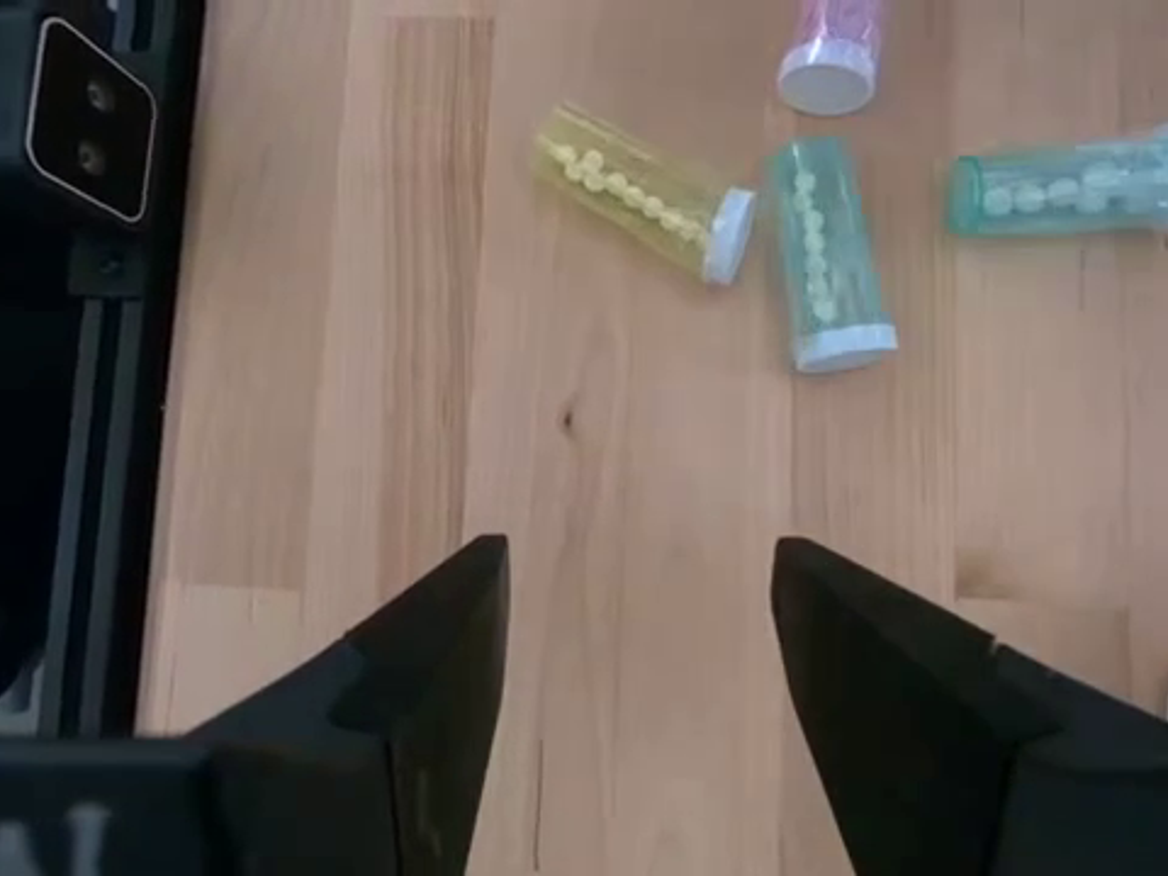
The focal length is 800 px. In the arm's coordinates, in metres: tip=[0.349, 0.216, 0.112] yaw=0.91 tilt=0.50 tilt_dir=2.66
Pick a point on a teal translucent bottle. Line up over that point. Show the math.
Teal translucent bottle: at (1144, 181)
Where the gripper would land: (646, 554)
Error right in the picture: about 0.134 m
Error up in the picture: about 0.099 m
Picture right, in the arm's axes = (cos(yaw), sin(yaw)) = (cos(0.91), sin(0.91)) = (0.614, 0.790)
Picture up, in the arm's axes = (-sin(yaw), cos(yaw)) = (-0.790, 0.614)
Move = error right * picture right + error up * picture up = 0.134 * (0.614, 0.790) + 0.099 * (-0.790, 0.614) = (0.004, 0.167) m
New position = tip + move = (0.349, 0.216) + (0.004, 0.167) = (0.353, 0.383) m
Length of the move = sqrt(0.004^2 + 0.167^2) = 0.167 m
Lined up before the move (within 0.02 m)? 0.167 >= 0.02, so no
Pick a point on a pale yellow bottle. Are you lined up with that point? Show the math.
Pale yellow bottle: at (658, 195)
Where the gripper would land: (646, 554)
Error right in the picture: about 0.004 m
Error up in the picture: about 0.103 m
Picture right, in the arm's axes = (cos(yaw), sin(yaw)) = (cos(0.91), sin(0.91)) = (0.614, 0.790)
Picture up, in the arm's axes = (-sin(yaw), cos(yaw)) = (-0.790, 0.614)
Move = error right * picture right + error up * picture up = 0.004 * (0.614, 0.790) + 0.103 * (-0.790, 0.614) = (-0.079, 0.066) m
New position = tip + move = (0.349, 0.216) + (-0.079, 0.066) = (0.270, 0.282) m
Length of the move = sqrt((-0.079)^2 + 0.066^2) = 0.103 m
Lined up (within 0.02 m)? 0.103 >= 0.02, so no
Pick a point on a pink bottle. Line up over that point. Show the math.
Pink bottle: at (830, 59)
Where the gripper would land: (646, 554)
Error right in the picture: about 0.054 m
Error up in the picture: about 0.138 m
Picture right, in the arm's axes = (cos(yaw), sin(yaw)) = (cos(0.91), sin(0.91)) = (0.614, 0.790)
Picture up, in the arm's axes = (-sin(yaw), cos(yaw)) = (-0.790, 0.614)
Move = error right * picture right + error up * picture up = 0.054 * (0.614, 0.790) + 0.138 * (-0.790, 0.614) = (-0.076, 0.127) m
New position = tip + move = (0.349, 0.216) + (-0.076, 0.127) = (0.273, 0.343) m
Length of the move = sqrt((-0.076)^2 + 0.127^2) = 0.148 m
Lined up before the move (within 0.02 m)? 0.148 >= 0.02, so no
